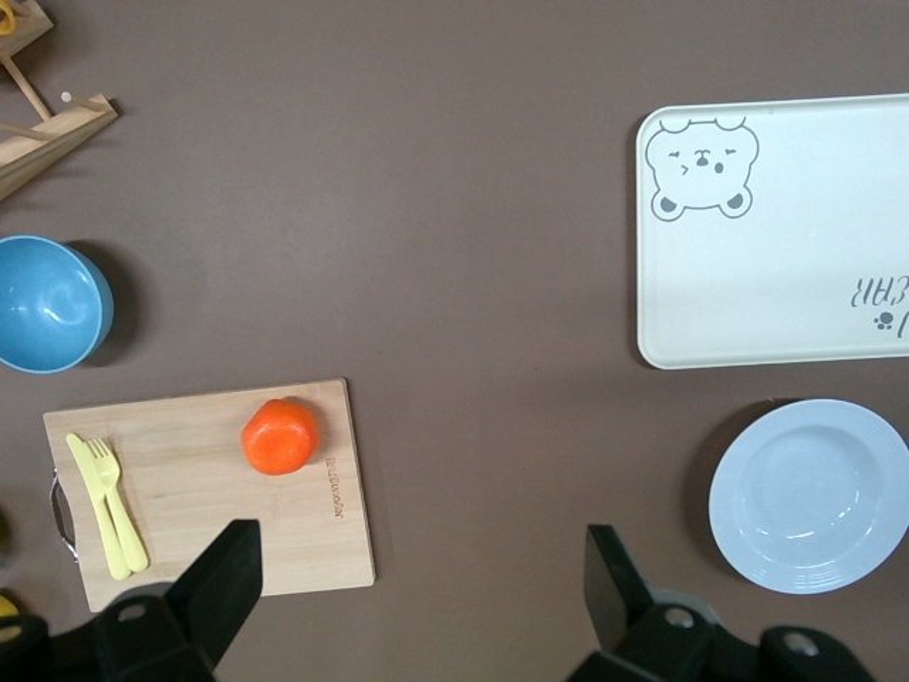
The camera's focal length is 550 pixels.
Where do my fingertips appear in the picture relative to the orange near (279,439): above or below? In the picture, the fingertips are below the orange near (279,439).
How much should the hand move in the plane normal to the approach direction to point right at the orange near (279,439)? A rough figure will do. Move the gripper 16 centimetres left and 6 centimetres down.
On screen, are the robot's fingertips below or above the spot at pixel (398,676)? In the image, the robot's fingertips are above the spot at pixel (398,676).
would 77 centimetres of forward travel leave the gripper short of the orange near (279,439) no
